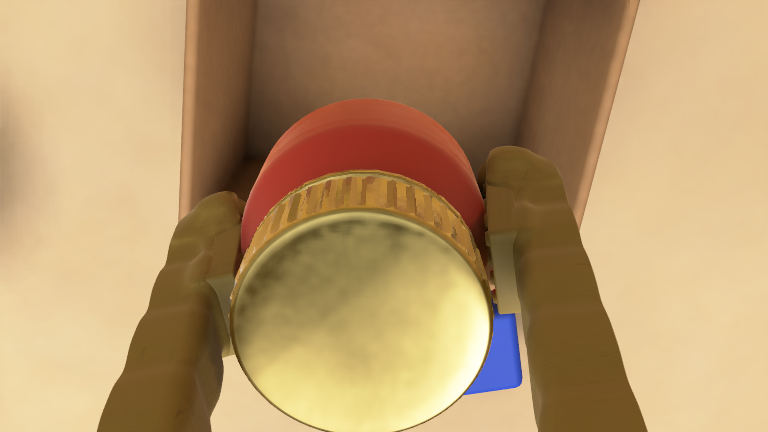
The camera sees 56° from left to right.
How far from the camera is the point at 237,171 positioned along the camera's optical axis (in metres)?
0.365

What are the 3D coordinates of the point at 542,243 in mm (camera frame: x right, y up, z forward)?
(29, -5, 132)

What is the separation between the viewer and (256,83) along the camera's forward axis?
37.3 cm

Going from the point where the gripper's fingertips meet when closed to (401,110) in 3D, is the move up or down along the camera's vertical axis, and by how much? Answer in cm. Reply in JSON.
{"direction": "up", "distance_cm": 2.4}

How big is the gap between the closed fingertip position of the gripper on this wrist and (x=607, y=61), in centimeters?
14.2

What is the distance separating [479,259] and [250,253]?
3.9 cm

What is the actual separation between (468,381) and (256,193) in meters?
0.055

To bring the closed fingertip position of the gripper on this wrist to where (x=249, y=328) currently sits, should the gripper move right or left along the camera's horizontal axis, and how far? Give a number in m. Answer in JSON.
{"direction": "left", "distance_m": 0.019}

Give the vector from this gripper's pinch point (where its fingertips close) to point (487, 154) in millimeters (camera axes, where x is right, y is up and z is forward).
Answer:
(59, 34, 215)

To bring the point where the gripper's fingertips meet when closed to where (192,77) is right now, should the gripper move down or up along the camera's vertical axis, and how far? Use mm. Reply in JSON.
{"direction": "up", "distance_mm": 52}

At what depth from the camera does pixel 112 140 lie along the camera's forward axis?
390 millimetres

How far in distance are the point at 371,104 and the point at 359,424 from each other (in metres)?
0.067

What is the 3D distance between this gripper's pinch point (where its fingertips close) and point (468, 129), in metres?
0.221

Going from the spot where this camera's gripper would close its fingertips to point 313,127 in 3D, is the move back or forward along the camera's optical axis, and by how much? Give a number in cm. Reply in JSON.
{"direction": "back", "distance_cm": 2.6}

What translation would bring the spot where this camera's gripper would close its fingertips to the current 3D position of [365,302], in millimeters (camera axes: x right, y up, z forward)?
(0, -13, -55)

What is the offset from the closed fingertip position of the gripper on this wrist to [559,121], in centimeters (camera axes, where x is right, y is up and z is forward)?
(8.0, 4.3, 14.4)

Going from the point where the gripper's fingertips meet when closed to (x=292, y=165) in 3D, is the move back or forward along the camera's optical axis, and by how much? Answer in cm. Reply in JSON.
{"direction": "back", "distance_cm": 3.4}

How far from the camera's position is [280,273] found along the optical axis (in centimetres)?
11.6

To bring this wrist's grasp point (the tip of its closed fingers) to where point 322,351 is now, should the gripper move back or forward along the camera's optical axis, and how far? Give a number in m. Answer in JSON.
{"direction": "back", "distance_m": 0.052}

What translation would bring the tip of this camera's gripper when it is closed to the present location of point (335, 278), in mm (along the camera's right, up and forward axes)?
(-5, -8, -57)
